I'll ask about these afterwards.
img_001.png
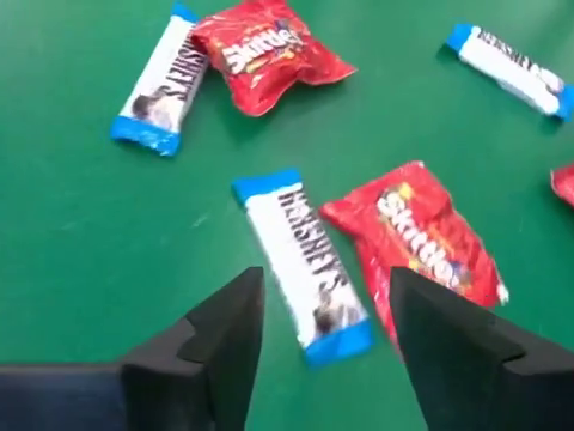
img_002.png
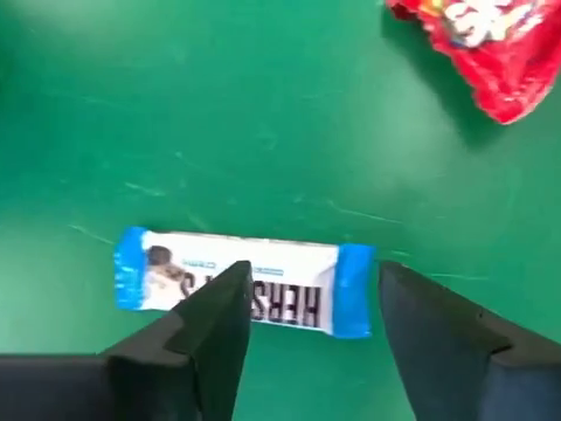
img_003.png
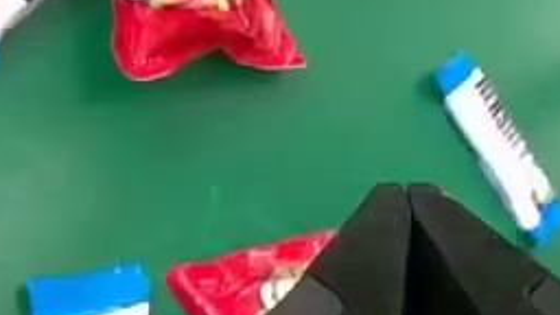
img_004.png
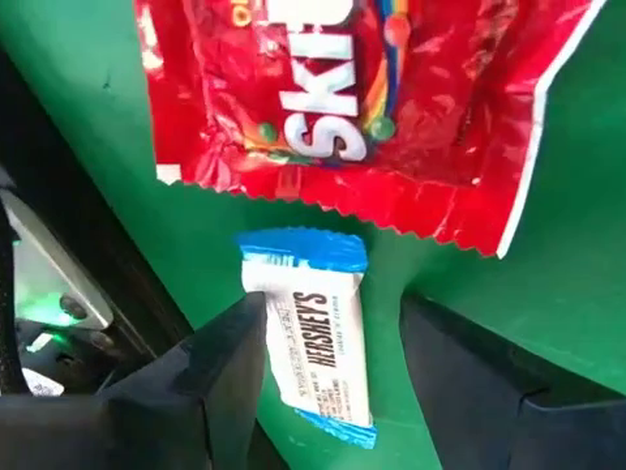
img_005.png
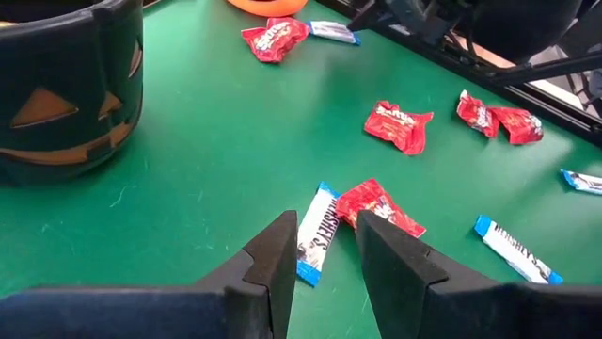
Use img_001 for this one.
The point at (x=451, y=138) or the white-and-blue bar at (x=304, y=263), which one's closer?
the white-and-blue bar at (x=304, y=263)

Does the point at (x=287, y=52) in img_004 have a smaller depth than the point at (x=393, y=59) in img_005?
yes

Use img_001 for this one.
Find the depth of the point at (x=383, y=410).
around 16.5 centimetres

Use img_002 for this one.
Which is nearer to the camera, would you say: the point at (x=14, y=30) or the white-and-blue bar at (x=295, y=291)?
the white-and-blue bar at (x=295, y=291)

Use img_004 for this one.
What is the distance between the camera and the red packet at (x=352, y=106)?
around 7.1 centimetres

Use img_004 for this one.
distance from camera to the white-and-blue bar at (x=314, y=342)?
around 12.3 centimetres

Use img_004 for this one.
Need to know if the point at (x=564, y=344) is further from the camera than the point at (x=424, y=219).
yes

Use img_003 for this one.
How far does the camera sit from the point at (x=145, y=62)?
around 22.0 centimetres

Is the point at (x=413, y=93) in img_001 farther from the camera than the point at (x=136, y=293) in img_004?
yes

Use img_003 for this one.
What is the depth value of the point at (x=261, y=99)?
around 26.0 centimetres

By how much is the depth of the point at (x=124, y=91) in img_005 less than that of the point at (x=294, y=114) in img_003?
6.6 centimetres

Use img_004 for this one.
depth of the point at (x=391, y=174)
around 8.1 centimetres

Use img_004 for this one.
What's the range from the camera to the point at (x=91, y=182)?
around 12.2 centimetres

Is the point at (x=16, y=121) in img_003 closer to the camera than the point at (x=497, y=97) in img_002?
no

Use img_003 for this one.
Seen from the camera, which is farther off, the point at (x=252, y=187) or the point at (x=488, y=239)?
the point at (x=252, y=187)

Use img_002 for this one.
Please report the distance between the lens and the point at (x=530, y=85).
around 11.7 centimetres

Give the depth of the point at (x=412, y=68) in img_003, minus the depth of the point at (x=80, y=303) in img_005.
27.7 centimetres

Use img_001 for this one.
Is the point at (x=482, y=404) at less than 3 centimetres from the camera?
no

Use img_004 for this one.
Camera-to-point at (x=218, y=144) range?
around 9.0 centimetres

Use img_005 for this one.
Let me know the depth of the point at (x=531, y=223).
around 35.7 centimetres

